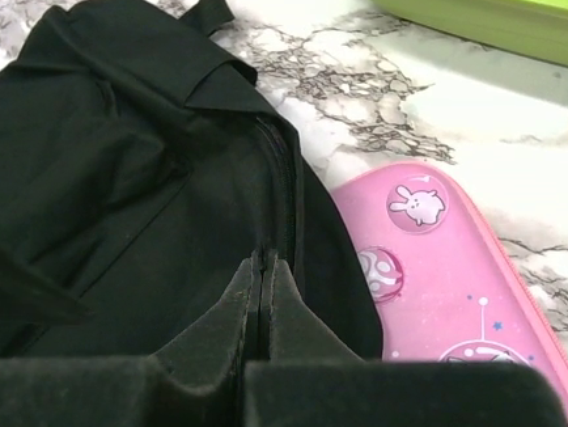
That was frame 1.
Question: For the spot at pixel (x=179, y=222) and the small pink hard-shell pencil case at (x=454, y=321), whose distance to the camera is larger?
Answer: the spot at pixel (x=179, y=222)

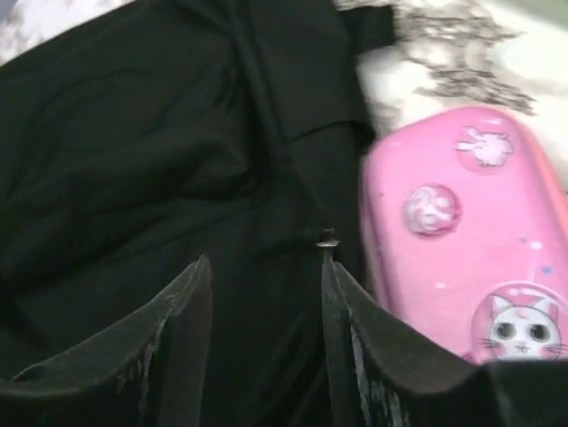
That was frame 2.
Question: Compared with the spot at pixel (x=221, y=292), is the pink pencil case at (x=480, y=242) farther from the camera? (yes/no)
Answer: no

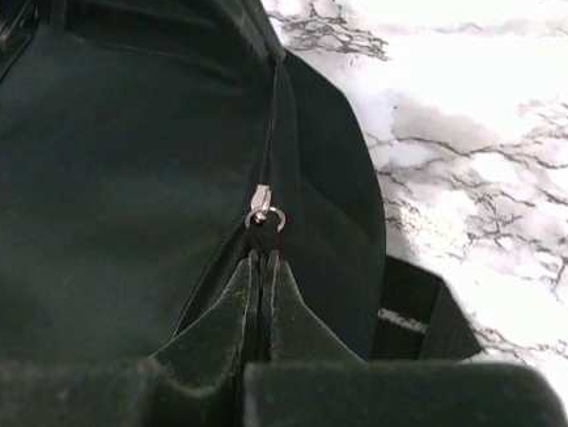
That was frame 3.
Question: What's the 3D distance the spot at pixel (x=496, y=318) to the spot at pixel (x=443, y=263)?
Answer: 3.4 cm

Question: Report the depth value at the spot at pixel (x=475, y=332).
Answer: 23.8 cm

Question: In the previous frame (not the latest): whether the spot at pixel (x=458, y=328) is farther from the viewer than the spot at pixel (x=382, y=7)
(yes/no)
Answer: no

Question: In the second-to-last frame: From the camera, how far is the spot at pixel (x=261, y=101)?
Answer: 31.2 cm

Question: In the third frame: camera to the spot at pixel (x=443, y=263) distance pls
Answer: 24.9 cm

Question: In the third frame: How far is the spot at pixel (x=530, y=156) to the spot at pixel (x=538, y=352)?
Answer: 9.0 cm

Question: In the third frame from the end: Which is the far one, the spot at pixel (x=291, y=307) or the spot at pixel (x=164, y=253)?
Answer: the spot at pixel (x=164, y=253)

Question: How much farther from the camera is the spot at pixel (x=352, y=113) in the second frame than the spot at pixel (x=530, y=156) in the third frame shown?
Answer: 5.7 cm

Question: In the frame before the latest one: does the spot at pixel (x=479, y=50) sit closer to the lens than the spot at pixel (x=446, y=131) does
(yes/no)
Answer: no

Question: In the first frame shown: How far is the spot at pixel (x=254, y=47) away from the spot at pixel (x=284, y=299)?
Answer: 31.0 cm

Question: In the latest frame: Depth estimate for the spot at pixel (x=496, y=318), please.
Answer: 23.5 cm

